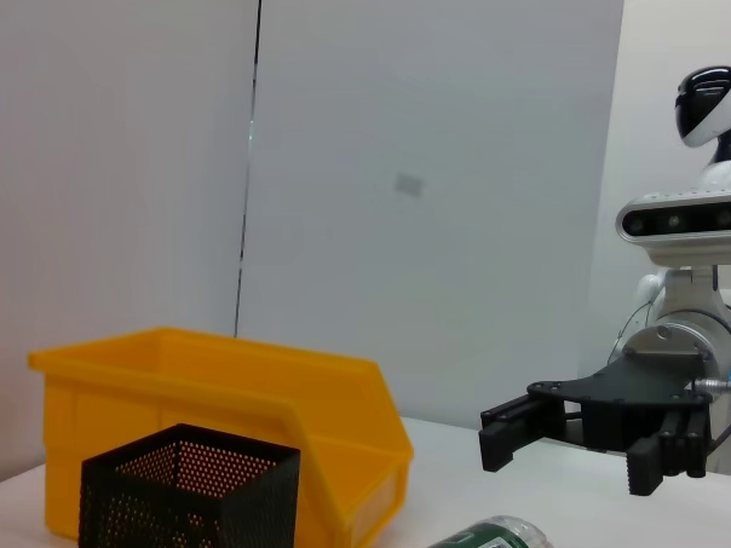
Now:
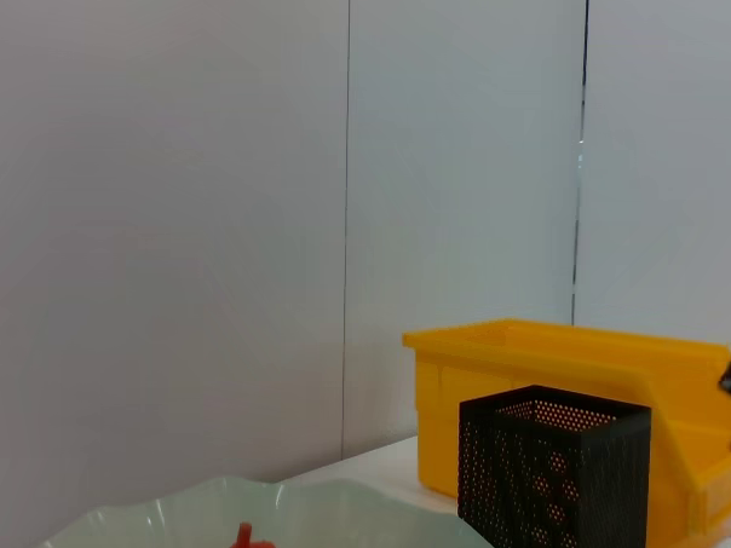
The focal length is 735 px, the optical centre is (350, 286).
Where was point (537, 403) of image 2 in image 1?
[182, 444]
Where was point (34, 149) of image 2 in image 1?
out of view
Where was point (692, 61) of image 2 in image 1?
[357, 67]
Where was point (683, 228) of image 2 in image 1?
[343, 230]
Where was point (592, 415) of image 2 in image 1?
[240, 458]
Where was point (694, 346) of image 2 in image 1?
[347, 361]
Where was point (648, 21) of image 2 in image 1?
[318, 19]
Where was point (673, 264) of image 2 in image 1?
[334, 264]
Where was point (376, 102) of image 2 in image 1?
[6, 61]
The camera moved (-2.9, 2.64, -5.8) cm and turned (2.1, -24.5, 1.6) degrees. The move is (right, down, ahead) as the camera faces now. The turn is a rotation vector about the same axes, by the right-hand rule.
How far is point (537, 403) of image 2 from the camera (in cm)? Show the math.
Match in image 1: (182, 444)
Lens distortion: small
Corrected for the turn = (182, 444) rotated by (-2.1, 24.5, -1.6) degrees = (506, 472)
Shift in y = 472 - 403 = 69 px
Pixels from centre = 472 - 286 = 186 px
Depth = (focal length * move down - pixels from centre * move ahead) / shift = (735 * 2.64 - 186 * (-5.8)) / 69 = (1940.4 - (-1078.8)) / 69 = 3019.2 / 69 = 43.8 cm
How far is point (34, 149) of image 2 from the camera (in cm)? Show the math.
Match in image 1: out of view, so can't triangulate
Depth ~ 45.0 cm
